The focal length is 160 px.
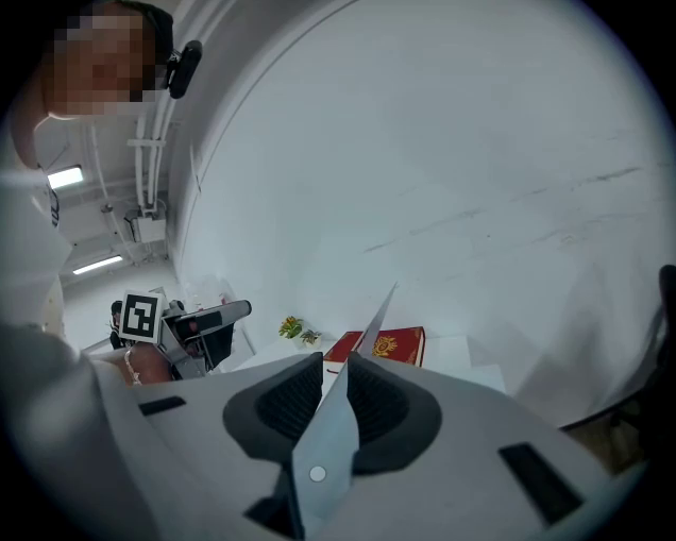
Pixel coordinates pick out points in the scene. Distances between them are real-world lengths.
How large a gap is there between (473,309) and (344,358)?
37.9cm

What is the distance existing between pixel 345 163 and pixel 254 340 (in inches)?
50.13

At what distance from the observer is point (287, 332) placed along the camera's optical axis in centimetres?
66.6

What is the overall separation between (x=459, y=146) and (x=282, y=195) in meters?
0.605

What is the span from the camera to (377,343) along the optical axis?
1.439ft

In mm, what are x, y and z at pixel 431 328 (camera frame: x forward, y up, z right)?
(419, -173, 275)

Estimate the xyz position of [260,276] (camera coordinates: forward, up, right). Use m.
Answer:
(0.807, -0.034, -0.412)

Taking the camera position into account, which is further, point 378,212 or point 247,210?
point 247,210

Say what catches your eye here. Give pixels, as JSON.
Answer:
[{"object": "thin cover", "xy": [341, 424]}]

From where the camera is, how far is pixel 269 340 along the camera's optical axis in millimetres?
950

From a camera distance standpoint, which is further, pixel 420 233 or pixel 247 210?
pixel 247 210

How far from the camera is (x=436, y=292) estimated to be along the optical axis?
0.393 meters

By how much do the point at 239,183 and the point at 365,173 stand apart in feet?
2.322

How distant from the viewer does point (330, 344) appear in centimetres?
62.2

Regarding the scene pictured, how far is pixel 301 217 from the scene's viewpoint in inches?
22.36

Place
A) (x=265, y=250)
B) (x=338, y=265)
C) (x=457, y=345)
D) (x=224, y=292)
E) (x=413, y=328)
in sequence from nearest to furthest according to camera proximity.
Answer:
(x=457, y=345), (x=413, y=328), (x=338, y=265), (x=265, y=250), (x=224, y=292)

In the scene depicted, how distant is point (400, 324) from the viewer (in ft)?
1.535

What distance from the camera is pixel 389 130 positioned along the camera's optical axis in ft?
1.119
